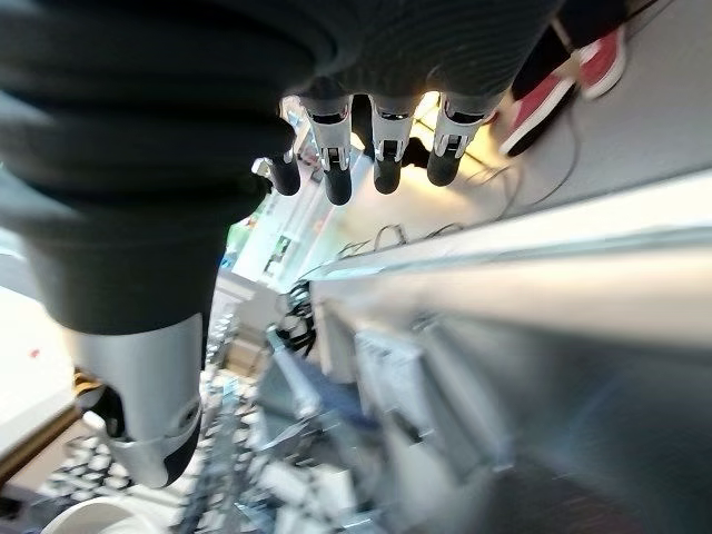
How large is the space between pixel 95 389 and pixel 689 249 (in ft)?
0.752

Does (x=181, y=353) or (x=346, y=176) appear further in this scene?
(x=346, y=176)

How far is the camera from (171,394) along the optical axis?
0.374ft

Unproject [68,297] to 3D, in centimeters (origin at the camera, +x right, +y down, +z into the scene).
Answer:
(-5.9, 0.3, 7.7)

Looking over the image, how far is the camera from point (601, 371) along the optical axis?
178 millimetres

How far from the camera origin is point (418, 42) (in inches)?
2.76

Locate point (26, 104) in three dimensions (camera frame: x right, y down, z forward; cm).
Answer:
(-4.3, -2.5, 4.8)

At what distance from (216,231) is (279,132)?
0.080 ft

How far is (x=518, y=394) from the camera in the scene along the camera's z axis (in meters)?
0.212

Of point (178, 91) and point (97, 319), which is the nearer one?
point (178, 91)

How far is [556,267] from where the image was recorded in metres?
0.187

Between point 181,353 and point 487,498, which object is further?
point 487,498

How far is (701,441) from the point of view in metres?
0.148

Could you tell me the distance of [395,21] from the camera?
6.4 centimetres

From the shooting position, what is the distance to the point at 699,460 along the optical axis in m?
0.149

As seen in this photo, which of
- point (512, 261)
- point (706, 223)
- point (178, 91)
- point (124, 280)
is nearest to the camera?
point (178, 91)

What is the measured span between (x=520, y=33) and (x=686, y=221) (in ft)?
0.452

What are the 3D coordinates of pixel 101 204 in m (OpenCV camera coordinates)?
(-0.039, -0.013, 0.058)

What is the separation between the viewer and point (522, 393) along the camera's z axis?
211 millimetres

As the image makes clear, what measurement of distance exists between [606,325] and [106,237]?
0.205 metres

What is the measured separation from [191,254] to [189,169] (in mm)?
22

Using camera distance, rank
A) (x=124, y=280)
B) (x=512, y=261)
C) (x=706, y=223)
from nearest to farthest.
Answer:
1. (x=124, y=280)
2. (x=706, y=223)
3. (x=512, y=261)
